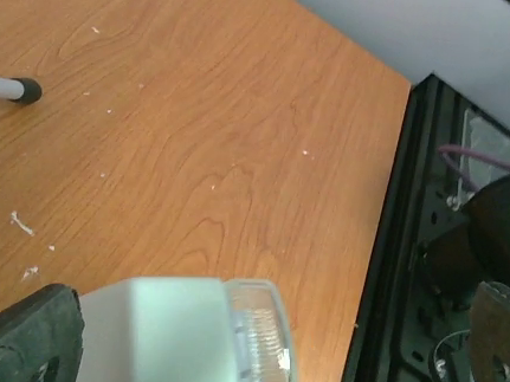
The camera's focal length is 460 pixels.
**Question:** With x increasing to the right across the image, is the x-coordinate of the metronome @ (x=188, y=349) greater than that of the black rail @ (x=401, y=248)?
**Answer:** no

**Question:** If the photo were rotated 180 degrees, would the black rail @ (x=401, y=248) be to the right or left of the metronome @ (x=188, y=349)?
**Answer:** left

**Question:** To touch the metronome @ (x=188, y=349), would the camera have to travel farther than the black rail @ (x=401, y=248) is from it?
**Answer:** no

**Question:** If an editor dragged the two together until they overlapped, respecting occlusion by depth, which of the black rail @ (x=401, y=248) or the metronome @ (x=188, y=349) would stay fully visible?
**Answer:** the metronome

